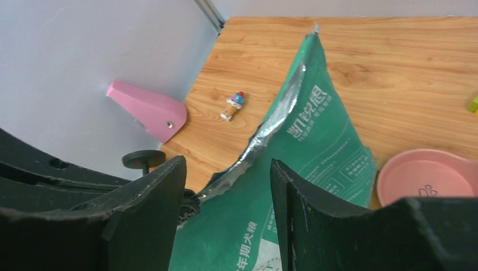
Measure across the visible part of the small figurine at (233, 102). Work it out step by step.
Actual size ≈ 8.0 cm
Opposite edges: (221, 117), (243, 93)
Size in the image = √((243 - 221)² + (117 - 93)²) = 33 px
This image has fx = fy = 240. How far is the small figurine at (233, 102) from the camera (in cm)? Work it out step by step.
Distance = focal length × actual size / size in the image = 240 × 8.0 / 33 = 58.2 cm
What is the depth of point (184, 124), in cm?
69.7
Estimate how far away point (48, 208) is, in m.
0.11
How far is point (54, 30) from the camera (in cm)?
49.6
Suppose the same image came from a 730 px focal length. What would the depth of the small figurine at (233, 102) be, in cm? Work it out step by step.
Distance = focal length × actual size / size in the image = 730 × 8.0 / 33 = 177.0 cm
